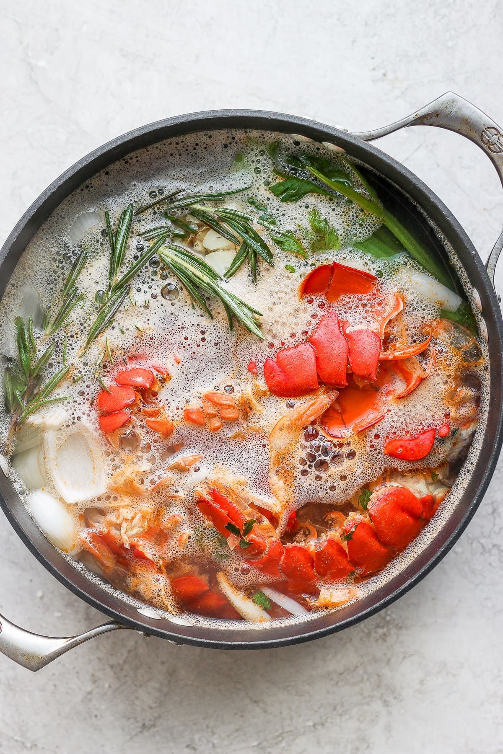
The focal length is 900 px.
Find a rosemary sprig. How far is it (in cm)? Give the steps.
Position in the image: (190, 198)
Endpoints: (134, 212), (249, 188)
Apparent span = sqrt((249 - 134)^2 + (212 - 188)^2) = 117 px
Real span ≈ 6.4 cm
Distance = focal length * real span / apparent span = 900 * 6.4 / 117 = 49.2 cm
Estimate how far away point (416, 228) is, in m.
0.498
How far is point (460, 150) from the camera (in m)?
0.523
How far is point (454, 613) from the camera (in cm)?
52.9
